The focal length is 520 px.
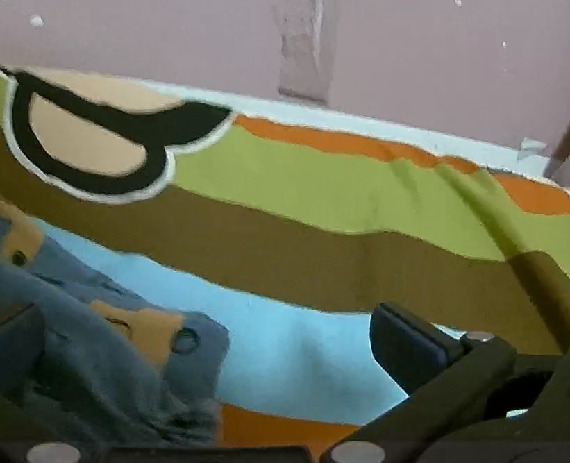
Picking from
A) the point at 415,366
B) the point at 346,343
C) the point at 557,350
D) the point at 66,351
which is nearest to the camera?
the point at 415,366

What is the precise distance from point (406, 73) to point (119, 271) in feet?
1.083

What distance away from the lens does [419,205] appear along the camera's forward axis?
0.325 metres

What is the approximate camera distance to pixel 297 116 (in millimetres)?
438

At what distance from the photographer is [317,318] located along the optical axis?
23.7 centimetres

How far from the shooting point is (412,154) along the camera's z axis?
36.6cm

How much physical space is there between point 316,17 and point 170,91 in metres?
0.139

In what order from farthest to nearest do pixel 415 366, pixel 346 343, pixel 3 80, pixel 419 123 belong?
1. pixel 419 123
2. pixel 3 80
3. pixel 346 343
4. pixel 415 366

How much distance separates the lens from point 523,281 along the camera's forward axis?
0.286 meters

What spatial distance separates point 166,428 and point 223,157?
21.5 centimetres

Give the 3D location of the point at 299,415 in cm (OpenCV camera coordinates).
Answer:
(0.7, 7.0, 19.2)

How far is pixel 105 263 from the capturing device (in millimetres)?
227

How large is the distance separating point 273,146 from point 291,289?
5.19 inches

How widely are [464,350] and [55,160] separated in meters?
0.250

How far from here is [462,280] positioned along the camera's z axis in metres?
0.279

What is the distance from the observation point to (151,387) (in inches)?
5.85

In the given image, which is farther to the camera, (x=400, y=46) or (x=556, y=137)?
(x=556, y=137)

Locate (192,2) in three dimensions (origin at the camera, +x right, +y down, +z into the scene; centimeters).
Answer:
(-7.1, -18.4, 38.6)

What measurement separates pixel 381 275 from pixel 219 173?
0.383 ft

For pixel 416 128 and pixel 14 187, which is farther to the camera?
pixel 416 128

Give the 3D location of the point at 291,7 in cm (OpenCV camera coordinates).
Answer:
(0.9, -18.2, 40.0)

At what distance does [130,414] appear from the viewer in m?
0.139

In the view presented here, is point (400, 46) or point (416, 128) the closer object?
point (400, 46)
